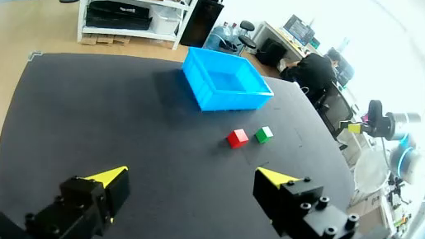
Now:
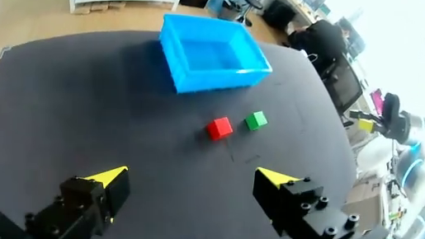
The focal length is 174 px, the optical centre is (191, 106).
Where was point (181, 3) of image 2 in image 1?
[180, 43]
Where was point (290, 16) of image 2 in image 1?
[281, 53]
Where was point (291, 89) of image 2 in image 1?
[288, 113]
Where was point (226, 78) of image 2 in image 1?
[240, 99]
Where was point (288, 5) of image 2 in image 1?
[279, 42]
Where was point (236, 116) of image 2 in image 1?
[248, 130]
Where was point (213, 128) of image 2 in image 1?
[232, 138]
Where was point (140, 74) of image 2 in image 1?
[170, 94]
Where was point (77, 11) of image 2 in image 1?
[83, 40]
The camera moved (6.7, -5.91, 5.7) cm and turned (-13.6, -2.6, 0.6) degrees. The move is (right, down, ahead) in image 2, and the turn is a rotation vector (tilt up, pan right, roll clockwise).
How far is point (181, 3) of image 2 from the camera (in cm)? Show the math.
Match in image 1: (180, 43)
Lens distortion: too large to triangulate
Depth by eye ≈ 181.1 cm
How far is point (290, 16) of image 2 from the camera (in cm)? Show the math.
Match in image 1: (281, 53)
Lens distortion: too large to triangulate
Depth by eye ≈ 230.3 cm
